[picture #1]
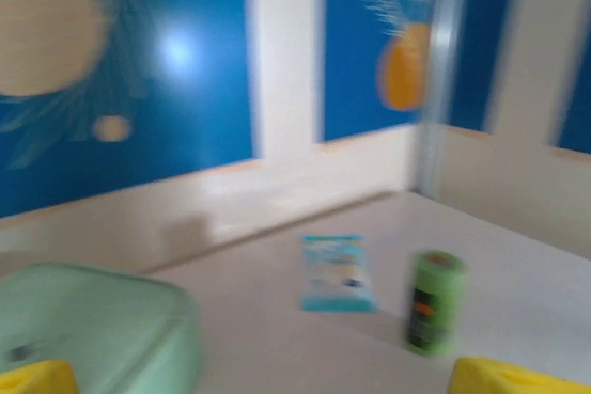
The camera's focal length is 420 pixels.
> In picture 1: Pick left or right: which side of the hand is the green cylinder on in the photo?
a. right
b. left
a
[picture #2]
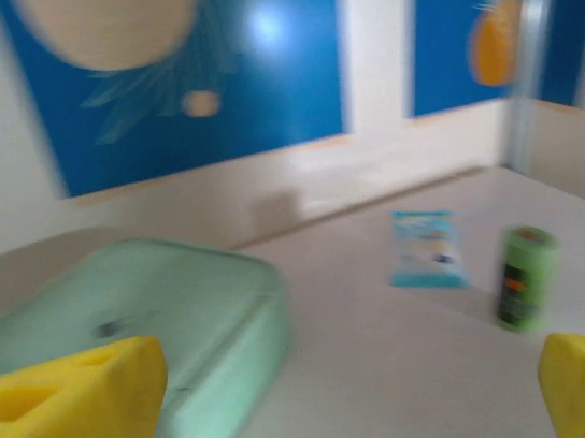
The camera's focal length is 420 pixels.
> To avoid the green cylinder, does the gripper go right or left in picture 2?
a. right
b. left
b
